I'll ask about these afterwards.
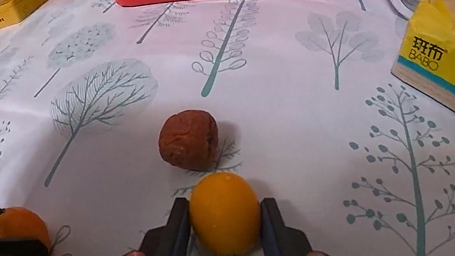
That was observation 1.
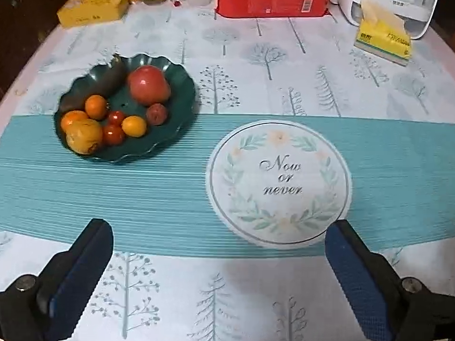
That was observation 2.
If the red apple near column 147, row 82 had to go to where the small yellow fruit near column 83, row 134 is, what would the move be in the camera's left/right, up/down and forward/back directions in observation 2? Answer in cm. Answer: 7.6 cm left, 7.8 cm down and 5.3 cm back
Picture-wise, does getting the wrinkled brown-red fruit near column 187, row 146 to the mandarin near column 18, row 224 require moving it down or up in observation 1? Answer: Down
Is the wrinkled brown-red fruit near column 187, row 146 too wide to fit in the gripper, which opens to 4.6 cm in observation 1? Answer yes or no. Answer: No
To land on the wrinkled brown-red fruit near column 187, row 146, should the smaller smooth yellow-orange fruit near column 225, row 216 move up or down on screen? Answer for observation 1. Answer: Up
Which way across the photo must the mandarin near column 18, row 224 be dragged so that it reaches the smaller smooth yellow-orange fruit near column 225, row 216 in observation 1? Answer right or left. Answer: Right
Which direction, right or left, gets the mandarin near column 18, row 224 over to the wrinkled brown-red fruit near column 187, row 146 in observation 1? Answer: Right
